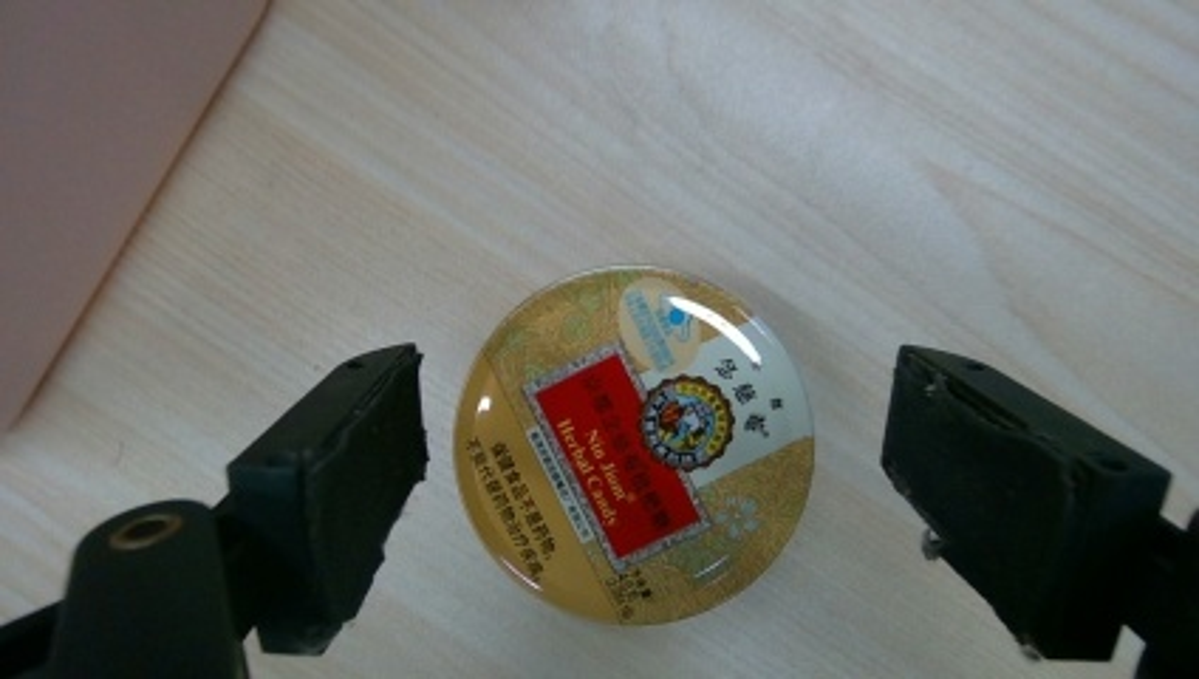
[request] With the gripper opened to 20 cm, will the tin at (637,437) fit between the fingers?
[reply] yes
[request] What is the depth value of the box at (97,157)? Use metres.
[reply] The box at (97,157) sits about 0.140 m away.
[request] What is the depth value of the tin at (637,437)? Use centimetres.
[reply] Roughly 11.7 cm.
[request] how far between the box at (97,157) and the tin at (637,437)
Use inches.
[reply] Straight line: 5.5 in.
